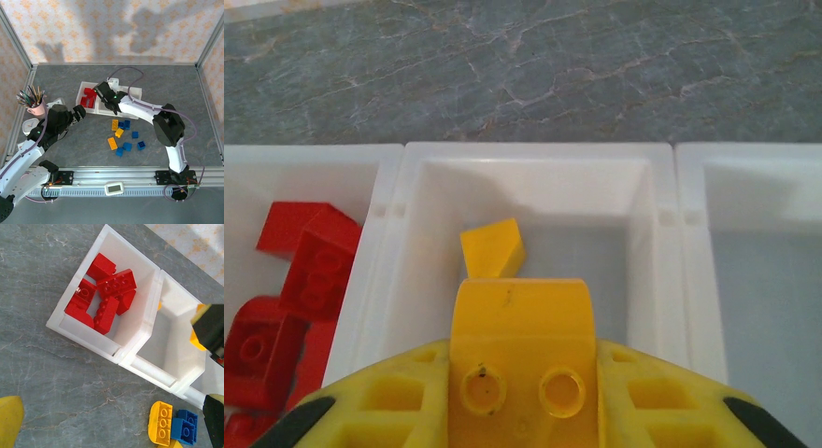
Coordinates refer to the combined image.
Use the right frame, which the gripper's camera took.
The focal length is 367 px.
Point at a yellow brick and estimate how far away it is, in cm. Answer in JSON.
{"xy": [493, 249], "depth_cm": 19.4}
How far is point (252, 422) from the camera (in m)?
0.184
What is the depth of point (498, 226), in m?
0.198
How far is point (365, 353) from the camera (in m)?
0.136
